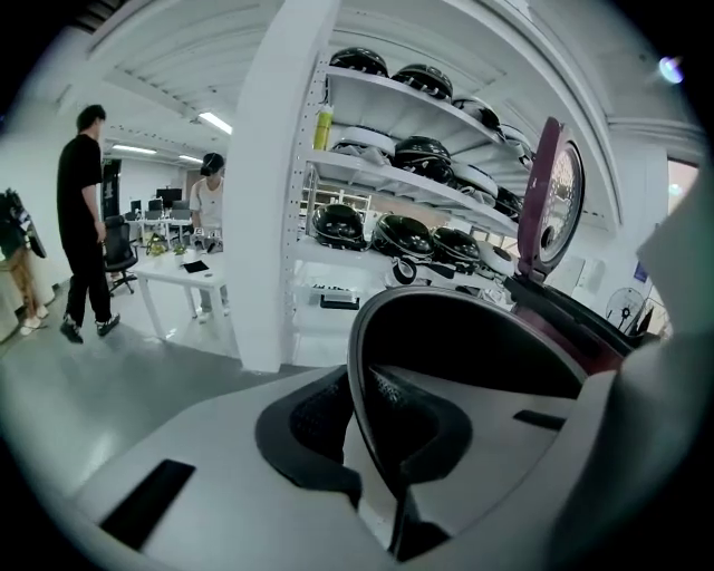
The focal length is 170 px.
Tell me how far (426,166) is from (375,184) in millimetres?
446

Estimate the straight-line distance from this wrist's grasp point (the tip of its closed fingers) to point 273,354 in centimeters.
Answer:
92.7

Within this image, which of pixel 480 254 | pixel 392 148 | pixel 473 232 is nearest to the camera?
pixel 392 148

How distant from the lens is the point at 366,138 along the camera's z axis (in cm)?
59.2

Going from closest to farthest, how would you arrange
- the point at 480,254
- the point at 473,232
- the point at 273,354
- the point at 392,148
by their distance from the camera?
the point at 392,148 → the point at 273,354 → the point at 480,254 → the point at 473,232

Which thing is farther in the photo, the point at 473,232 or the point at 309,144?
the point at 473,232

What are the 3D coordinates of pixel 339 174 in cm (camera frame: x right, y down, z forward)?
(-9.1, -63.1, 86.3)

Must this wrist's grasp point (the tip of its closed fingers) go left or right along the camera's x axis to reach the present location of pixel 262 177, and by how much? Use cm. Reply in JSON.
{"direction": "left", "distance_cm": 33.9}

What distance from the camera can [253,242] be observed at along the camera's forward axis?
1.936 ft

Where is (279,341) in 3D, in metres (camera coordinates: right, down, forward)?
(-0.424, 0.320, 0.868)

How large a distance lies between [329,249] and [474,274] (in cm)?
102.6

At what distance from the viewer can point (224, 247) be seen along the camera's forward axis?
57.4 centimetres

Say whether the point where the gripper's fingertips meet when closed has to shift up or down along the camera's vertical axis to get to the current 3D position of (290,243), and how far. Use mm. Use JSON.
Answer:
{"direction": "up", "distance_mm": 238}

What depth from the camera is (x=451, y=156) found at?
1.048 metres

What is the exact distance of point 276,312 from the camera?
2.516 feet

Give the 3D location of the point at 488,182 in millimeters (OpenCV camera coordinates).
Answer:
(723, -560, 697)

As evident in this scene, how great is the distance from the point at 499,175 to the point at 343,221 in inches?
56.52

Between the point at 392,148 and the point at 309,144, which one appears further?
the point at 392,148

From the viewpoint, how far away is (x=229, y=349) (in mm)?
1007

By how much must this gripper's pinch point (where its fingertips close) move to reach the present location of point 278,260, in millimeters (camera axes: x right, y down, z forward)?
(-355, -162, 604)

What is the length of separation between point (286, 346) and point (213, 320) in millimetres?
1173

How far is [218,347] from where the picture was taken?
117.7 centimetres

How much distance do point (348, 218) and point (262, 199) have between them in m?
0.467

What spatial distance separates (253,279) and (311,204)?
77.0 centimetres

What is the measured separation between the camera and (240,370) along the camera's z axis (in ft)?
2.831

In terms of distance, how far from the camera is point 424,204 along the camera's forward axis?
127.8 centimetres

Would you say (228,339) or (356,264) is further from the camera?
(228,339)
